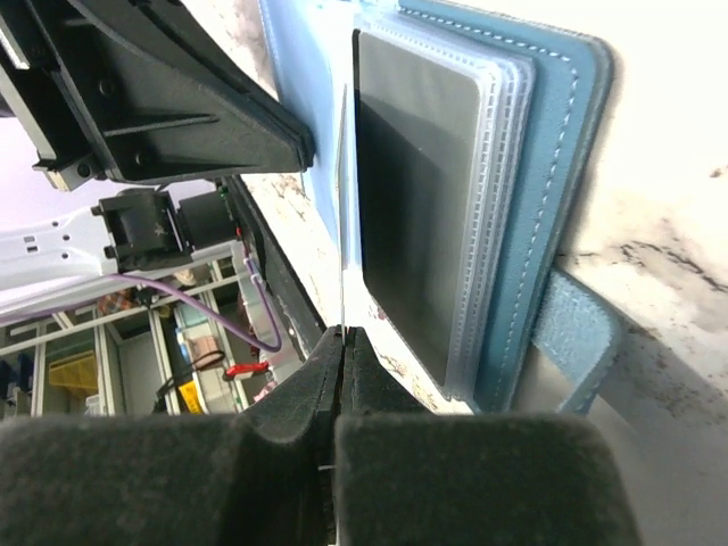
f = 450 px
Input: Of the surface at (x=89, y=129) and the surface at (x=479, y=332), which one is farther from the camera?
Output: surface at (x=89, y=129)
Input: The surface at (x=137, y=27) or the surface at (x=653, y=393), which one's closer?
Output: surface at (x=653, y=393)
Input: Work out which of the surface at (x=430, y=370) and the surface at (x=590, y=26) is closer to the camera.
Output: surface at (x=590, y=26)
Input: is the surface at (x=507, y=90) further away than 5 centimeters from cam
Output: Yes
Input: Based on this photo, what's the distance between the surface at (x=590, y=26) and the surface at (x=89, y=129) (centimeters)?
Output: 18.4
